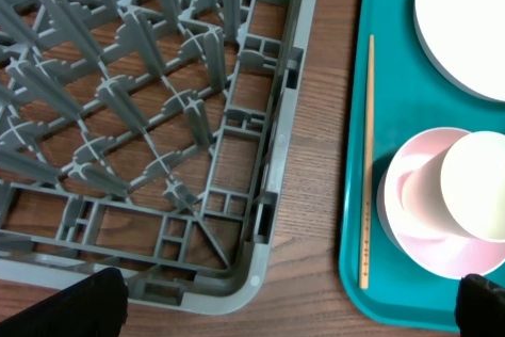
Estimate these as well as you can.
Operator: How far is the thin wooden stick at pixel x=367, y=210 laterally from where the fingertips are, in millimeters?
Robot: 65 millimeters right
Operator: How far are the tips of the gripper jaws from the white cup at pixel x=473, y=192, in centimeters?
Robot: 18.3 centimeters
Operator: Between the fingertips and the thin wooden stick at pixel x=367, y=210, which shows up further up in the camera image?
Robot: the thin wooden stick at pixel x=367, y=210
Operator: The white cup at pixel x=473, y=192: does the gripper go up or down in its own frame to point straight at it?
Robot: down
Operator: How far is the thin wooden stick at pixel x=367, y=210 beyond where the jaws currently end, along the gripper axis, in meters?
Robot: 0.186 meters
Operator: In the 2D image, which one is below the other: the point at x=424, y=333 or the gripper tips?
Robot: the point at x=424, y=333
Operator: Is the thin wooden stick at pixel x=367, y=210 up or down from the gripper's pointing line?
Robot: down
